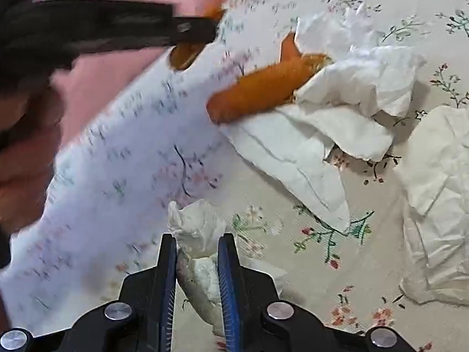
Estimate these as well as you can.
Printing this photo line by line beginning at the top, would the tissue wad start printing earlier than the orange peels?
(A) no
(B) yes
A
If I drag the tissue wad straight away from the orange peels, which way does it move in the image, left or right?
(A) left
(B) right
A
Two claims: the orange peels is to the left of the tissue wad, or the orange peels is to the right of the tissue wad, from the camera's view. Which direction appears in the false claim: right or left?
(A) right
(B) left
B
